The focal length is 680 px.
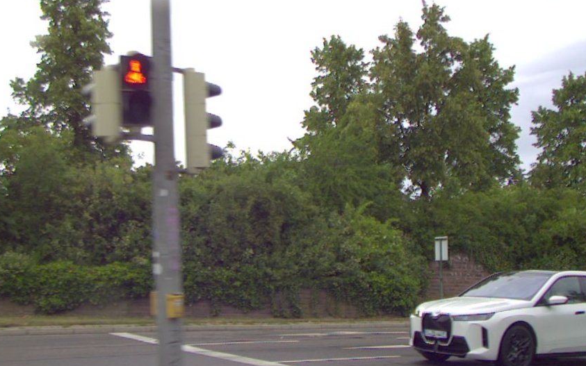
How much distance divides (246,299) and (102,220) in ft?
17.1

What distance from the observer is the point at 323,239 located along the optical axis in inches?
930

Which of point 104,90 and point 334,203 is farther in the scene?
point 334,203

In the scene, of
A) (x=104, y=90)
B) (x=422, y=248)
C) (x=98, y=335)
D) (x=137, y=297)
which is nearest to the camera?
(x=104, y=90)

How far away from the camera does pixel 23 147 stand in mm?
21005

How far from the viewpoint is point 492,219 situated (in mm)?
32144

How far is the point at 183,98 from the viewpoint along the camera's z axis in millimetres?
5954

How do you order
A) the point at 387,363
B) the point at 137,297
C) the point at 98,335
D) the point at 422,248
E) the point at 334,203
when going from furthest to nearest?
the point at 422,248
the point at 334,203
the point at 137,297
the point at 98,335
the point at 387,363

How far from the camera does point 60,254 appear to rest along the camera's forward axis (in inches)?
799

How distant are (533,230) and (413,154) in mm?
6951

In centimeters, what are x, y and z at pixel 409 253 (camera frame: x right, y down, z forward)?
(438, 264, 2674)

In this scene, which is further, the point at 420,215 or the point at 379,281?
the point at 420,215

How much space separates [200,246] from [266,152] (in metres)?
7.55

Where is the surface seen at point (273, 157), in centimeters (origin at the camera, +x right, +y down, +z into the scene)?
(-71, -82, 2380)

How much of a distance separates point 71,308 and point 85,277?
3.36ft

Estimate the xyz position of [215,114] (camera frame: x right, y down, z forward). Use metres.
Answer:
(-0.70, -0.58, 6.13)

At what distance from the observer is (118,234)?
826 inches

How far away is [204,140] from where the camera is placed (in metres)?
5.99

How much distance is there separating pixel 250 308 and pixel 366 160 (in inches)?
368

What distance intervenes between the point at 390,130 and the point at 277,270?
1186 centimetres

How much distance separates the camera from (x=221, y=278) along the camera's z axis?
70.3 ft

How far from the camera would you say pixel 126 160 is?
75.2ft

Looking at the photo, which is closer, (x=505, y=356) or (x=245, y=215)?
(x=505, y=356)
